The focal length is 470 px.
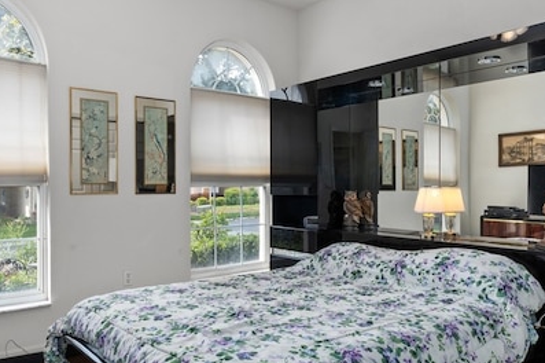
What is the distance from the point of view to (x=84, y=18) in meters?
3.72

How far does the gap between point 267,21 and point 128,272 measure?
9.34ft

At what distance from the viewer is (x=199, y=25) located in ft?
14.4

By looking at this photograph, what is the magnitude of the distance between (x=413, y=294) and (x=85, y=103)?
2.79m

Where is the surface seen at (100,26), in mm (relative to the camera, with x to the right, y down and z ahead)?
(-1380, -1243, 3801)

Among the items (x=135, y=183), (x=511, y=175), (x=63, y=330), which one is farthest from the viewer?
(x=135, y=183)

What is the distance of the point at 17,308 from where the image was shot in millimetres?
3422

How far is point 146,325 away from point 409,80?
9.10 feet

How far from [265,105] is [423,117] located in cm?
170

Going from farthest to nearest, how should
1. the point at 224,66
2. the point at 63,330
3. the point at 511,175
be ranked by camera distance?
the point at 224,66 → the point at 511,175 → the point at 63,330

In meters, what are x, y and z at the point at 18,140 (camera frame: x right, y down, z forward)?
(-1.85, -0.30, 3.43)

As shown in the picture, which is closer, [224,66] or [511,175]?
[511,175]

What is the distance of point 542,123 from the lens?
10.3 ft

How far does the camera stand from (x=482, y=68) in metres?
3.47

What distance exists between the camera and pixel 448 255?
3120 mm

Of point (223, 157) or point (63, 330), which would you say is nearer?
point (63, 330)

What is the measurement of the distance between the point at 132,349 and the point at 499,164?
2.73m

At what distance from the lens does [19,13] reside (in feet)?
11.5

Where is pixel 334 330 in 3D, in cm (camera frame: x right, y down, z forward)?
(29, 69, 221)

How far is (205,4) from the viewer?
443 centimetres

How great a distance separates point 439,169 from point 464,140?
291mm

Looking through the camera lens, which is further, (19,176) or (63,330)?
(19,176)

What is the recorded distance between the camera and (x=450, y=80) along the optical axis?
12.0 feet
